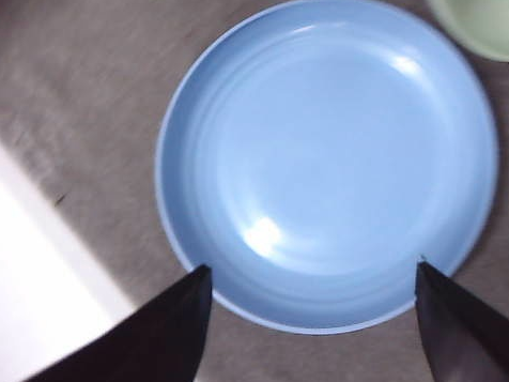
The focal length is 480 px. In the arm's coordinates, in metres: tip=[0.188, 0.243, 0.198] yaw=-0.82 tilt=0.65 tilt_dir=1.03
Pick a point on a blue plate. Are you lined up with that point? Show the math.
Blue plate: at (327, 155)
Spot straight below the gripper: (368, 285)
Gap right in the image ≈ -0.024 m
Gap up in the image ≈ 0.080 m
Image right, in the arm's axes = (cos(yaw), sin(yaw)) = (cos(-0.82), sin(-0.82)) = (0.682, -0.731)
Image up, in the arm's axes = (-sin(yaw), cos(yaw)) = (0.731, 0.682)
Move = gap right · image right + gap up · image up = -0.024 · (0.682, -0.731) + 0.080 · (0.731, 0.682) = (0.042, 0.072) m
Goal = tip + move = (0.188, 0.243) + (0.042, 0.072) = (0.230, 0.315) m
Length of the move = √(0.042² + 0.072²) = 0.083 m
Lined up (within 0.02 m)? 0.083 ≥ 0.02, so no
